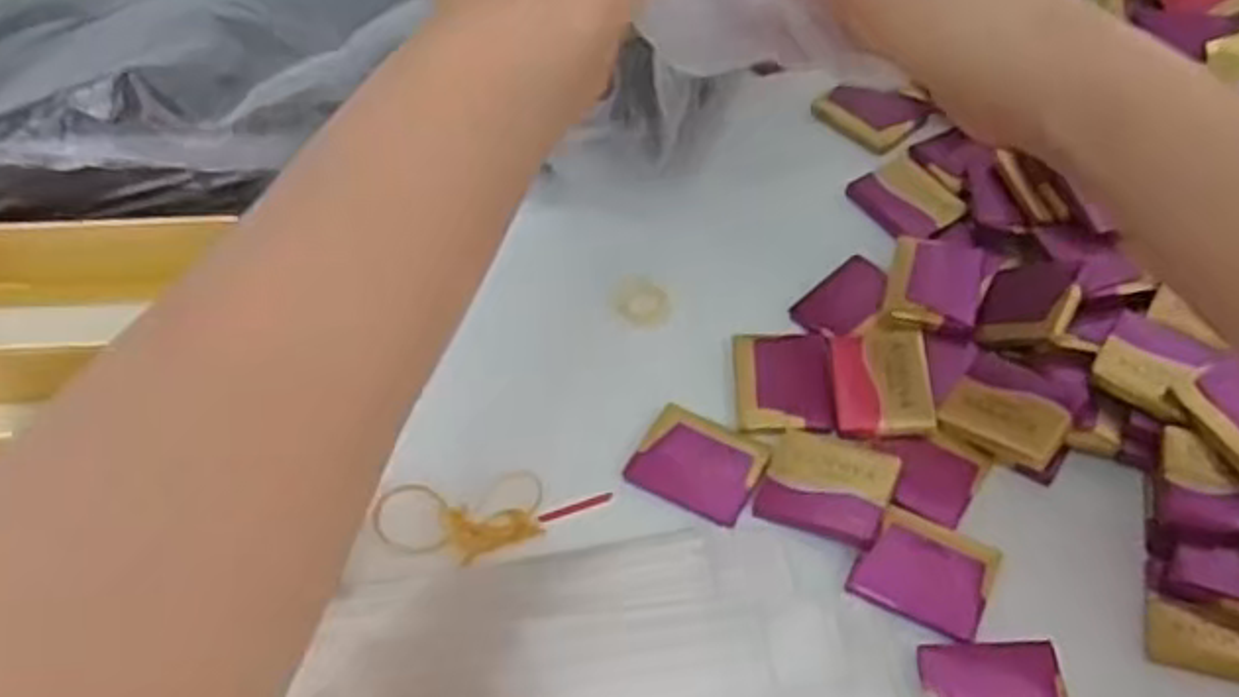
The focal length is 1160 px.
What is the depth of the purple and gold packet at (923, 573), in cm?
34.5
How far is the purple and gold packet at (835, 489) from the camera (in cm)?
36.2
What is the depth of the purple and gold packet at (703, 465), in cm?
37.2
